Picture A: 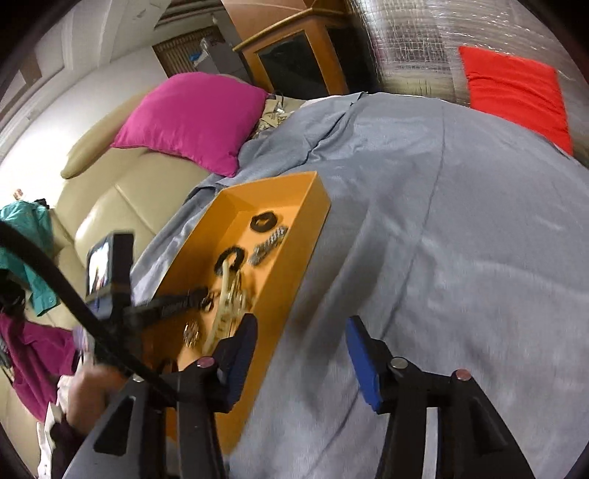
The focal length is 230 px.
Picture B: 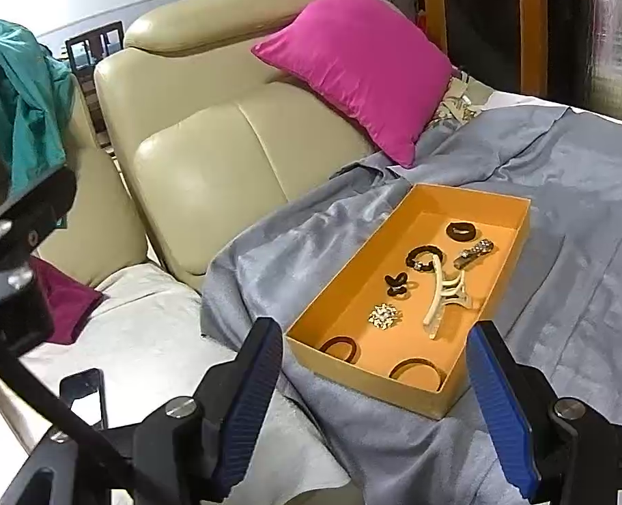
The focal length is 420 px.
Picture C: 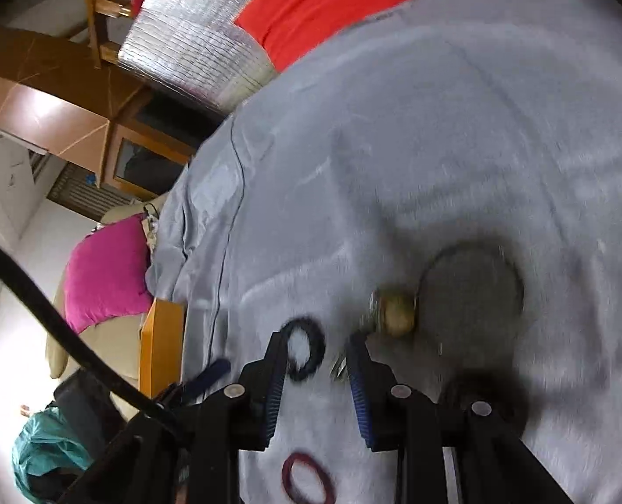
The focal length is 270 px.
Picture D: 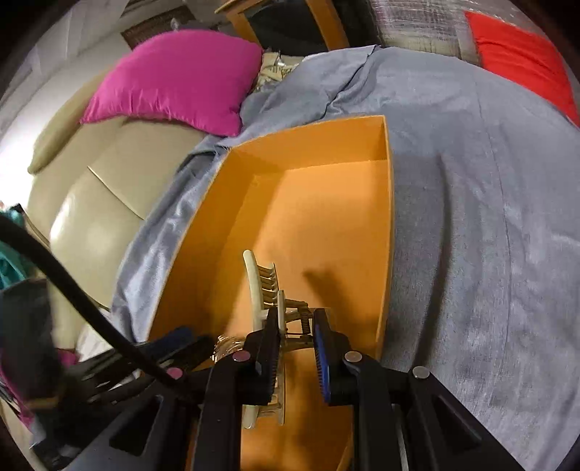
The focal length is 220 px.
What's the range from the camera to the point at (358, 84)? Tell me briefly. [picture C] Around 30.6 centimetres.
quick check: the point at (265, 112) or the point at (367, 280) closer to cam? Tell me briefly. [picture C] The closer one is the point at (367, 280).
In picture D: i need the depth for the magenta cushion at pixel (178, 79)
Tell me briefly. Approximately 28.7 centimetres.
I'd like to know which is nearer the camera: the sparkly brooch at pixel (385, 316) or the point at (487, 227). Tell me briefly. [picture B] Pretty sure it's the sparkly brooch at pixel (385, 316).
